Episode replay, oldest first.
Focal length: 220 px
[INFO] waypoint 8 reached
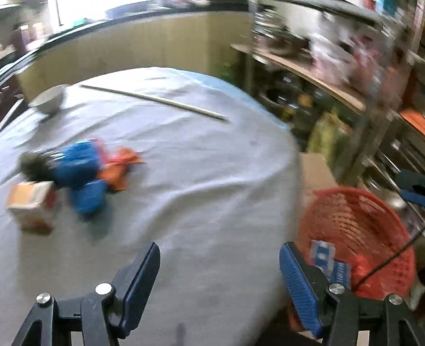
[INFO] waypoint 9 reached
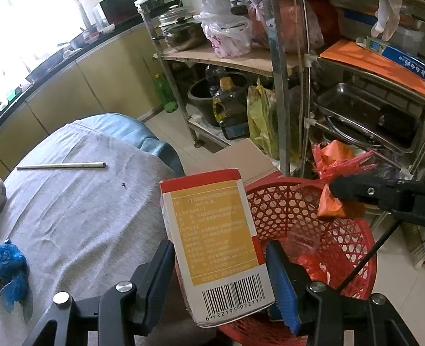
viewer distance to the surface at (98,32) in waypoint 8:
104.6 cm.
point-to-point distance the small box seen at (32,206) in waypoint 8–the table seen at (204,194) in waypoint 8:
23.4 cm.
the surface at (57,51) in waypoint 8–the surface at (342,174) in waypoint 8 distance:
169.2 cm.
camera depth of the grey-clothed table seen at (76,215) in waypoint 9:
31.1 cm.
